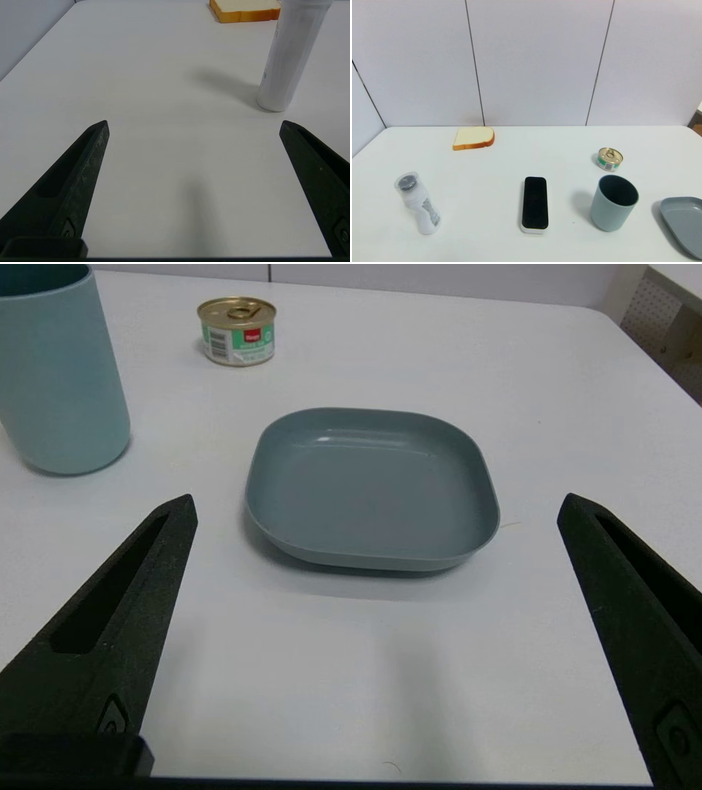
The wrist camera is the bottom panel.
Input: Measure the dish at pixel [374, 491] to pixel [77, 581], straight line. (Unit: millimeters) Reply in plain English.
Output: The straight-line distance between the dish at pixel [374, 491] and pixel [77, 581] is 171 millimeters.
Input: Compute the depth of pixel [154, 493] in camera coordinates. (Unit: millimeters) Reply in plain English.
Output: From where the picture was taken, pixel [154, 493] is about 281 millimeters away.
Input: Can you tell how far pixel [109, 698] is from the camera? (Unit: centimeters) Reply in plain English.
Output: In camera coordinates, pixel [109, 698] has a depth of 7.1 centimeters.
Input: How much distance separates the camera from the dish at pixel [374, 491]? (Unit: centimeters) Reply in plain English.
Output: The distance from the camera to the dish at pixel [374, 491] is 29.4 centimeters.
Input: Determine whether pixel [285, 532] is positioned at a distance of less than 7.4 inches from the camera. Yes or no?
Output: No
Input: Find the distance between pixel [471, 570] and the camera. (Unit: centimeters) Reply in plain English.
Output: Seen from the camera, pixel [471, 570] lies at a depth of 25.7 centimeters.
